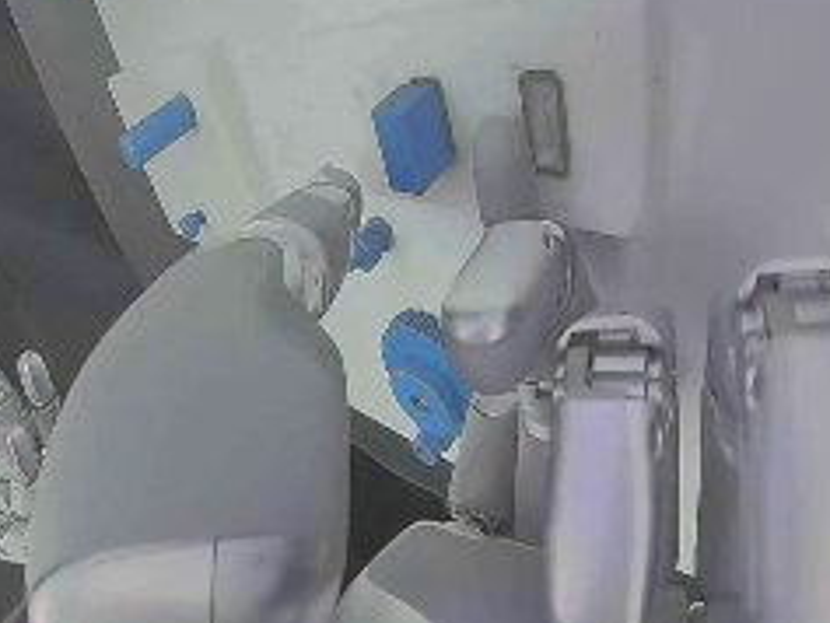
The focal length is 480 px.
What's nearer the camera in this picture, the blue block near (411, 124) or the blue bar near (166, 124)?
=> the blue block
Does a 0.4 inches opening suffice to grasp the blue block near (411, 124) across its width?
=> no
